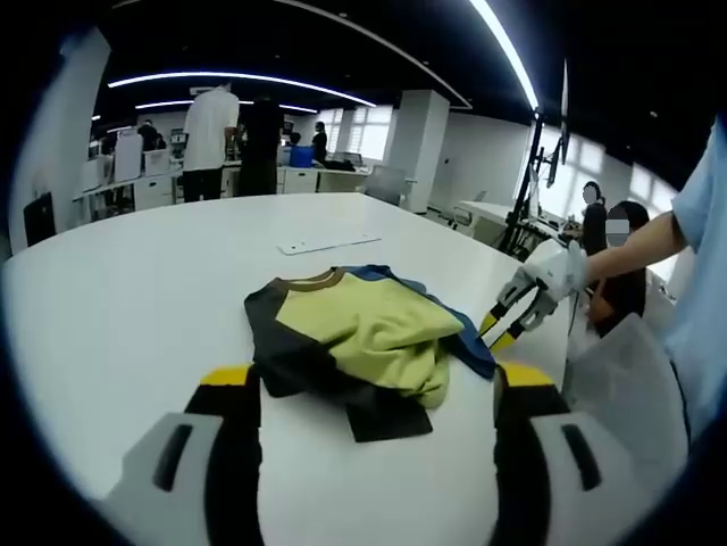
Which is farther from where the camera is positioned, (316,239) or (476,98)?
(476,98)

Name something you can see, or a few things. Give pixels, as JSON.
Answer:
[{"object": "round white counter", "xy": [136, 296]}]

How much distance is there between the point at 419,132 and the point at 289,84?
3.317 metres

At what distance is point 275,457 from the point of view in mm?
148

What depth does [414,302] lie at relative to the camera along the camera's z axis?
1.179 ft

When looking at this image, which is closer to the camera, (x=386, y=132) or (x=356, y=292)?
(x=356, y=292)

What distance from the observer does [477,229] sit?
8.288ft

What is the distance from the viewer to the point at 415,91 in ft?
12.559

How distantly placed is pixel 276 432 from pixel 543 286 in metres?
0.341

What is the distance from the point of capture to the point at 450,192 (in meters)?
4.939

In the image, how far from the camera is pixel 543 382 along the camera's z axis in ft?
0.256

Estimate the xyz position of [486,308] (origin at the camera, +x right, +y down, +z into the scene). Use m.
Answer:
(0.230, 0.084, 0.447)

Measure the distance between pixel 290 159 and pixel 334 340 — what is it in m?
2.763

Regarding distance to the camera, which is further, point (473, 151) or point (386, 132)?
point (386, 132)

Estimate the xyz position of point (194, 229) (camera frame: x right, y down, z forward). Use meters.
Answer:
(-0.498, -0.107, 0.522)

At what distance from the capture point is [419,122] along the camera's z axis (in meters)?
3.956

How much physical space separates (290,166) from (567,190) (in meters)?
4.713

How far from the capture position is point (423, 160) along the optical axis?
427.3 cm
